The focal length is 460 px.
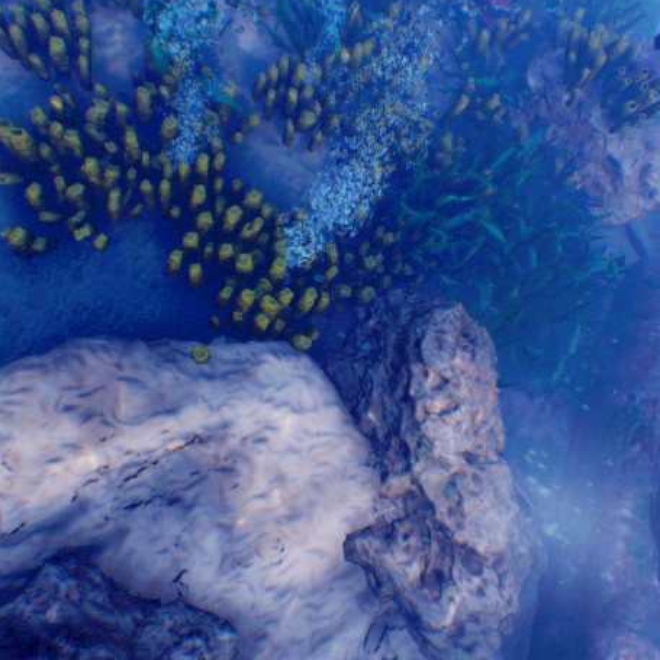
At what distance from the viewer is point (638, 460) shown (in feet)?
14.6

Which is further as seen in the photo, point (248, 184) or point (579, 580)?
point (248, 184)

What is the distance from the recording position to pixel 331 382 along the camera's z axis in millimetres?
4604

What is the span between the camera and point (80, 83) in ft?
16.3

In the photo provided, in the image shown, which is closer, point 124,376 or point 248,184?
point 124,376

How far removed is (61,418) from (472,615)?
3.56 metres

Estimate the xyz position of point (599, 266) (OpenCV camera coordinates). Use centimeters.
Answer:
(373, -89, 604)

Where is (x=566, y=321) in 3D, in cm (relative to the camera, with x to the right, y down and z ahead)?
(311, -13, 583)

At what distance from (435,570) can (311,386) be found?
1874 mm

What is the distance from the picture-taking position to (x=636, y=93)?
5755 millimetres

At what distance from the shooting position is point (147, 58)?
4.90 meters

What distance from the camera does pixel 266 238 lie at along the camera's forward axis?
4.67 m

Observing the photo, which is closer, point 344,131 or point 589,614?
point 589,614

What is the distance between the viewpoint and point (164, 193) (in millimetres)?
4381

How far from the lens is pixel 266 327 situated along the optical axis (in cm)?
475

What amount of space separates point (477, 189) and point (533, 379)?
254 cm

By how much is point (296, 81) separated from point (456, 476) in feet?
15.4

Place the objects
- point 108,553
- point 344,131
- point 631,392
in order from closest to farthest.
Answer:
point 108,553, point 631,392, point 344,131

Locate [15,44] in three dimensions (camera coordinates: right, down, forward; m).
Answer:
(-3.01, -2.77, 4.51)

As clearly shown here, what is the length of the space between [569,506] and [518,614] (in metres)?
1.40

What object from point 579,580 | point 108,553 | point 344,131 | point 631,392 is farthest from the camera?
point 344,131

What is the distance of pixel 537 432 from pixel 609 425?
886 millimetres

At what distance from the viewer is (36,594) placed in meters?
3.20
